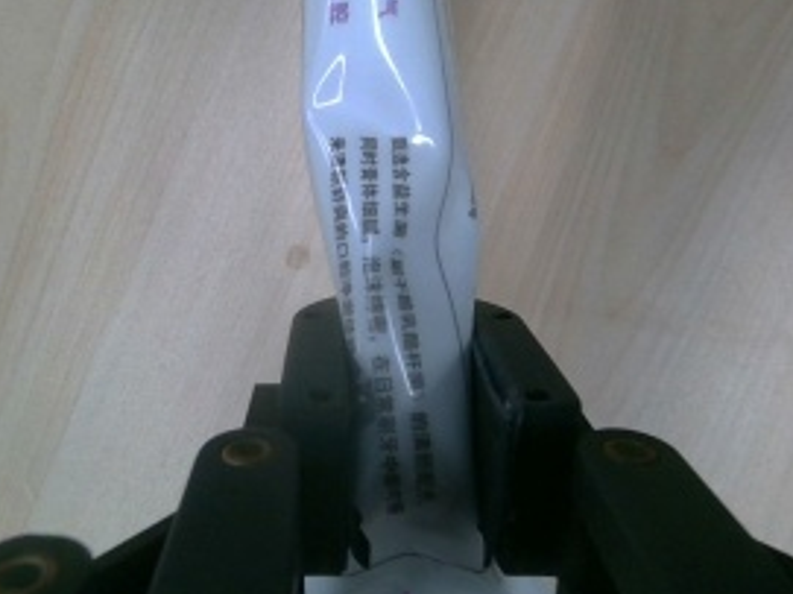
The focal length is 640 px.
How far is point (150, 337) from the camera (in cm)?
16.8
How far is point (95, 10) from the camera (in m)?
0.167
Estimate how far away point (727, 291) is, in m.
0.165
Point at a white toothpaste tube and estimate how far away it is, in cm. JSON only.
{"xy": [387, 168], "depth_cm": 7.6}
